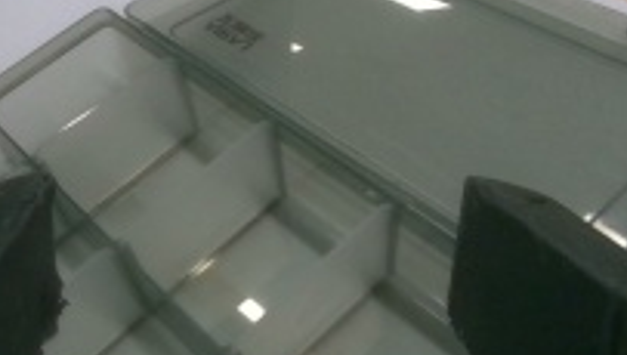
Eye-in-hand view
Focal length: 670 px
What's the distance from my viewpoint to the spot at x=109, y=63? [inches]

around 10.6in

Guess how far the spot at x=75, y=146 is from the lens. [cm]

around 22.3cm

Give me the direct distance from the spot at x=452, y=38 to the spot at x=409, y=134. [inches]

around 2.2in

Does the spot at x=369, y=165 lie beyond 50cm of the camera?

no

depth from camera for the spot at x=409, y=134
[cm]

around 26.4cm

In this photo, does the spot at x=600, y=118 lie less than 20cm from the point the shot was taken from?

no

